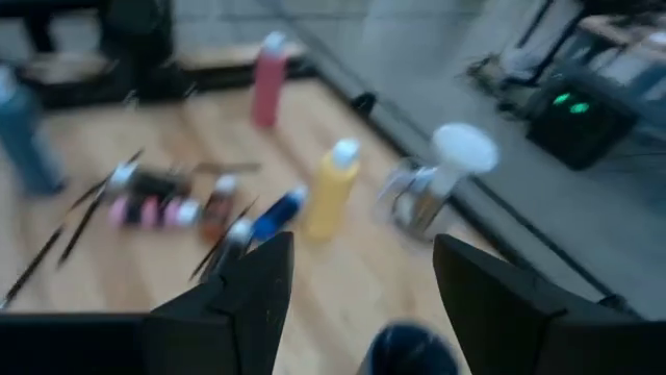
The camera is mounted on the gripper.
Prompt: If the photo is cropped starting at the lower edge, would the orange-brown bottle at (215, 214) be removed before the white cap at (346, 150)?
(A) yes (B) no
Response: (A)

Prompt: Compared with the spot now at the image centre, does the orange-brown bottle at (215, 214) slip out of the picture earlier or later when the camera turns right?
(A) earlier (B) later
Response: (A)

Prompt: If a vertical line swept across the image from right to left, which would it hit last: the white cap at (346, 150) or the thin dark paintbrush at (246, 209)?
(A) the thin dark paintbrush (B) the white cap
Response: (A)

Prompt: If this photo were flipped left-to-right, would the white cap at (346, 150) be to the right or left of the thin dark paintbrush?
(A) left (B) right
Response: (A)

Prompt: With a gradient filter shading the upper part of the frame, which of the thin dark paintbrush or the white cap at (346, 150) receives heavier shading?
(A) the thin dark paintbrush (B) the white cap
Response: (B)

